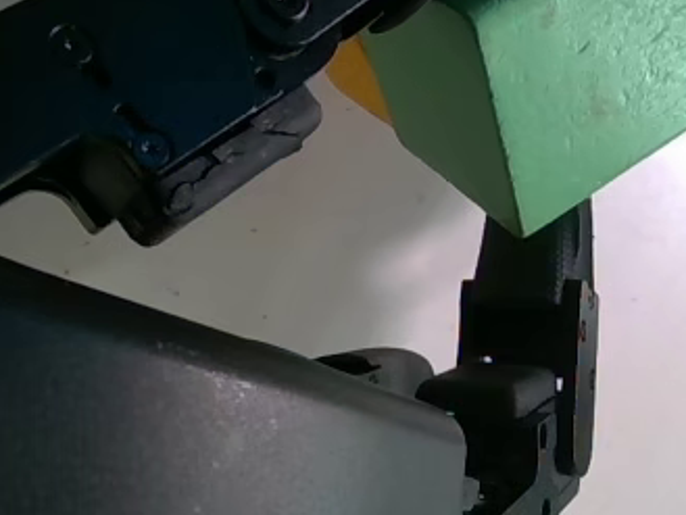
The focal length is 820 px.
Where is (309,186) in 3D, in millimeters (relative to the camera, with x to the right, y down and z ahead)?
(-11, -25, 288)

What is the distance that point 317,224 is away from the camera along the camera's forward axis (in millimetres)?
296

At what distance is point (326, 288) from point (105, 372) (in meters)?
0.247

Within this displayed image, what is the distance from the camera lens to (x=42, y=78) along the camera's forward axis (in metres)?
0.077

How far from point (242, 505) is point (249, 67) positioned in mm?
44

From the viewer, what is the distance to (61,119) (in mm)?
78

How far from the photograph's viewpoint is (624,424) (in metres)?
0.411

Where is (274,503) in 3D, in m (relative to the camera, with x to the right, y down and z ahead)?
(-0.006, 0.022, 0.074)

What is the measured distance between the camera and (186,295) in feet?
0.948

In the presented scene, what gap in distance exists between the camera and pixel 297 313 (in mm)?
310

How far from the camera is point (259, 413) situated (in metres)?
0.073

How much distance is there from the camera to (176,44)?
83 millimetres

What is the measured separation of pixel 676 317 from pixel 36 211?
0.291 m

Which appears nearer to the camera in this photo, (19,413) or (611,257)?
(19,413)

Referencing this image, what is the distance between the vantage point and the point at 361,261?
1.018ft

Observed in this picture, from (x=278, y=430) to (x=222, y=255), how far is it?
0.711ft

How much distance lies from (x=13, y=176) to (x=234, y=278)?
21.8 cm

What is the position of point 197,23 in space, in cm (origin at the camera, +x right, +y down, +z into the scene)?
(-1.5, -2.4, 8.5)
